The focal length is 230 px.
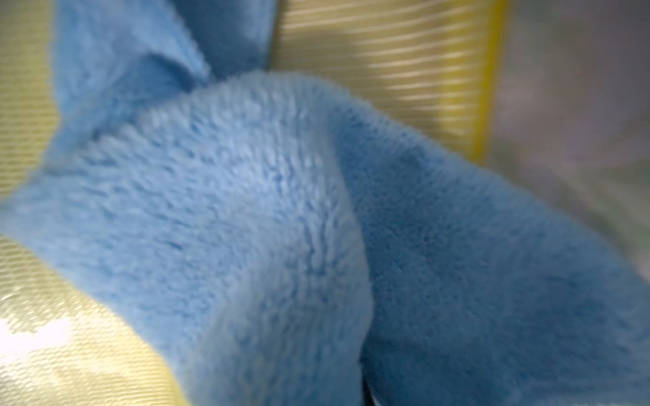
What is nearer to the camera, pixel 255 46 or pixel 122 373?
pixel 255 46

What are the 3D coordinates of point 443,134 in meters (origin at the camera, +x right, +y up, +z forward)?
(0.042, 0.023, 0.080)

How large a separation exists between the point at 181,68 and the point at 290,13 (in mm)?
35

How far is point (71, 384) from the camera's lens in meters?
0.149

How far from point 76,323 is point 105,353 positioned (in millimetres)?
22

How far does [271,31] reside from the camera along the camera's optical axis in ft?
0.222

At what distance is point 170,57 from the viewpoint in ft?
0.197

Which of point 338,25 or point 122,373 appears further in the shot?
point 122,373

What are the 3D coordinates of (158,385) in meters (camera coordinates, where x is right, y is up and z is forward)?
(-0.098, -0.097, 0.133)

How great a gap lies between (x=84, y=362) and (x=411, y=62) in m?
0.229

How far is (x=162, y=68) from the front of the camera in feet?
0.196

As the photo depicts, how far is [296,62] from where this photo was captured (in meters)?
0.072

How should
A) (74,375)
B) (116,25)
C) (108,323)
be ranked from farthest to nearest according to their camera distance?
1. (74,375)
2. (108,323)
3. (116,25)

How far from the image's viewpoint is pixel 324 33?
6.9 centimetres

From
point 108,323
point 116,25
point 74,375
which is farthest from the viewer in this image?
point 74,375

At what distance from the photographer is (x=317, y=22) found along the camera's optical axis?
0.068m

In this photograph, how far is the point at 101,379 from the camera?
0.141 metres

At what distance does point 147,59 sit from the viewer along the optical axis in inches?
2.35

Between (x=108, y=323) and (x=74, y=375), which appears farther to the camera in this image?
(x=74, y=375)

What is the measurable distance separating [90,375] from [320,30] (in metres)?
0.220

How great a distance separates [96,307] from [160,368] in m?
0.047

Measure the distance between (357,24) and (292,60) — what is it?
0.86 inches

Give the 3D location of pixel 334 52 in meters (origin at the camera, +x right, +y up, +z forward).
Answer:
(0.003, 0.045, 0.071)
